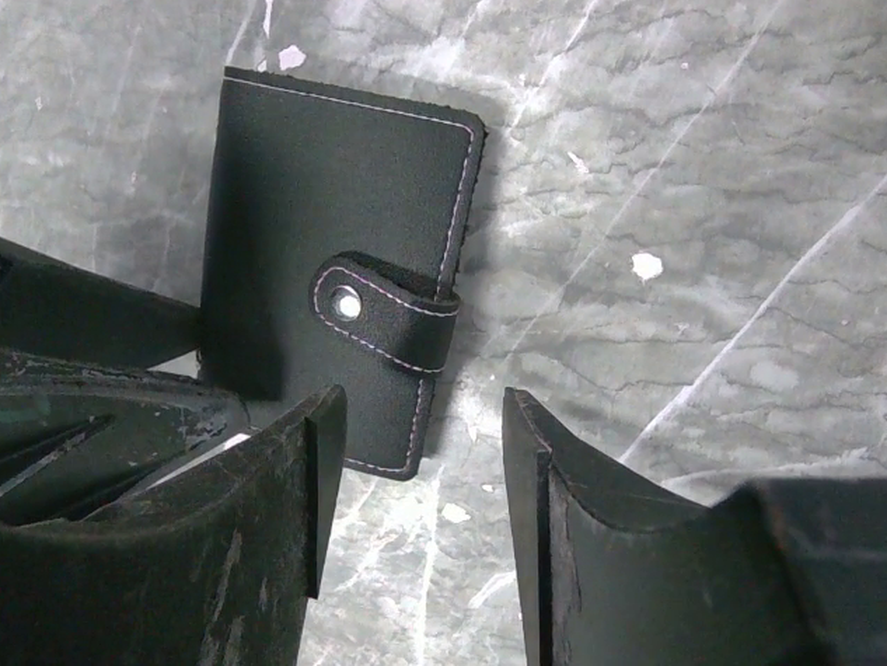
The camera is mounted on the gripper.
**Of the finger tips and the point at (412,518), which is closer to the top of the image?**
the finger tips

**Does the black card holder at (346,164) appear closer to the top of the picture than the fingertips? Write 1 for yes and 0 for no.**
1

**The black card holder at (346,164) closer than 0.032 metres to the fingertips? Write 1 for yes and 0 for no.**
0

